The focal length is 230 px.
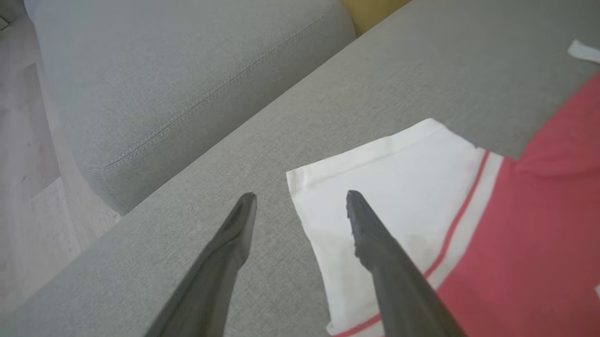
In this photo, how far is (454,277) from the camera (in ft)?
0.42

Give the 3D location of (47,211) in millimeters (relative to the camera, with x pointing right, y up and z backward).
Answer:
(-854, -144, -726)

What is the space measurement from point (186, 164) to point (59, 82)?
1.126ft

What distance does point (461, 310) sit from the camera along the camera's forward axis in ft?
0.39

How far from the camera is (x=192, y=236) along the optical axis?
0.618ft

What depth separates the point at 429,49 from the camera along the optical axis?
0.830 ft

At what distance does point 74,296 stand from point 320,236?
226mm

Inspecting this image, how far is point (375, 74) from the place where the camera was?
0.25 m

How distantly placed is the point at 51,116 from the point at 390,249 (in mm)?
1513

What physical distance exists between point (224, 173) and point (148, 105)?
0.21 meters

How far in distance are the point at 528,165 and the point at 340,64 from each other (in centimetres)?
20.7

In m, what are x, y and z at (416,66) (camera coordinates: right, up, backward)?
(0.123, 0.108, -0.242)

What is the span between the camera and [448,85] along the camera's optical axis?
0.710 ft

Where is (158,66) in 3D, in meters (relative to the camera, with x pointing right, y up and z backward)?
(-0.222, 0.160, -0.361)

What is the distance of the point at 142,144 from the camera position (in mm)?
323

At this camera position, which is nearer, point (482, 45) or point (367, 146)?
point (367, 146)

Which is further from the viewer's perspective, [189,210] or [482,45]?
[482,45]

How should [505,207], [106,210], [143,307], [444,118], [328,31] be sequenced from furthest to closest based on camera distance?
[106,210]
[328,31]
[444,118]
[143,307]
[505,207]

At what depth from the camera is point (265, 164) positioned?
0.701 ft

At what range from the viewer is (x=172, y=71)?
0.35m

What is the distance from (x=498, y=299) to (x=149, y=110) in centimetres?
42.2

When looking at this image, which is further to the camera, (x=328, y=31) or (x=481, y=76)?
(x=328, y=31)

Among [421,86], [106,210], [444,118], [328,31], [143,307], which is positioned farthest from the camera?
[106,210]
